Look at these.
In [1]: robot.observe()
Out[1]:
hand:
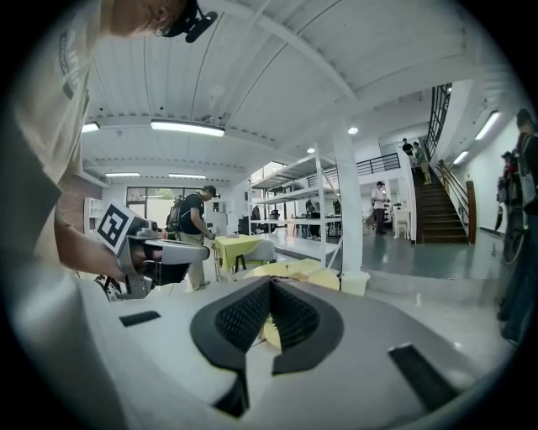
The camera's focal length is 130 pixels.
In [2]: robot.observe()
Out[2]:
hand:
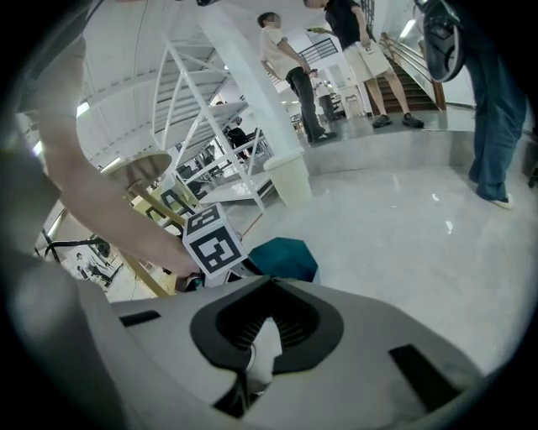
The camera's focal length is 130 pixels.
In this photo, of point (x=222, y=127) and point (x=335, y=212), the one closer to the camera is point (x=335, y=212).
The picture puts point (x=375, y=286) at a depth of 0.35 meters.
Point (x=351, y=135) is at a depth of 1.00 meters.
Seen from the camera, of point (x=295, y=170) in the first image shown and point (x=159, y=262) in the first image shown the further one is point (x=295, y=170) in the first image shown.
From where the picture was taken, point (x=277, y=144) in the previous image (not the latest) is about 2.86 meters away.
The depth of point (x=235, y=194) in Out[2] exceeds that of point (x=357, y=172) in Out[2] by 0.52 meters.
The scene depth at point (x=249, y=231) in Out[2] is 1.06 meters.
